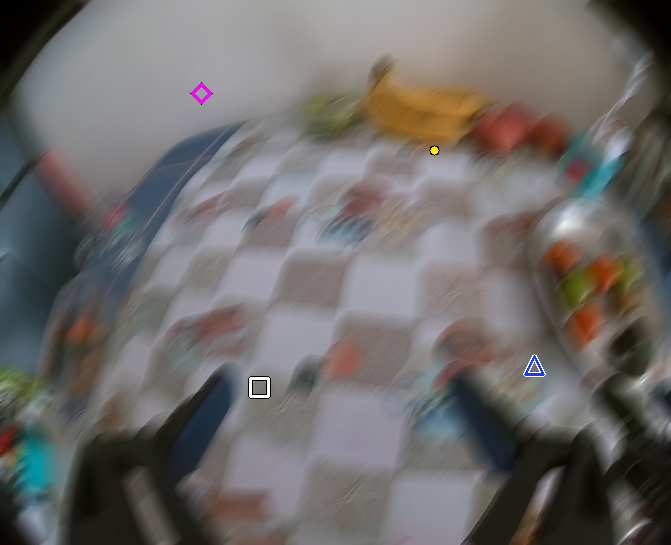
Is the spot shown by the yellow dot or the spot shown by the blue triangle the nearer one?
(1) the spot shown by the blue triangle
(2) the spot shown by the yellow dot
(1) the spot shown by the blue triangle
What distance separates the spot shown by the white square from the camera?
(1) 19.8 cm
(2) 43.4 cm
(1) 19.8 cm
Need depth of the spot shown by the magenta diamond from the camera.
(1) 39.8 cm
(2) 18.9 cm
(1) 39.8 cm
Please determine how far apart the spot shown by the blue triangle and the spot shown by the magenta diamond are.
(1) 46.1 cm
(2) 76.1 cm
(2) 76.1 cm
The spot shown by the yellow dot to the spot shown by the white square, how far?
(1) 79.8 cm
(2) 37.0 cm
(2) 37.0 cm
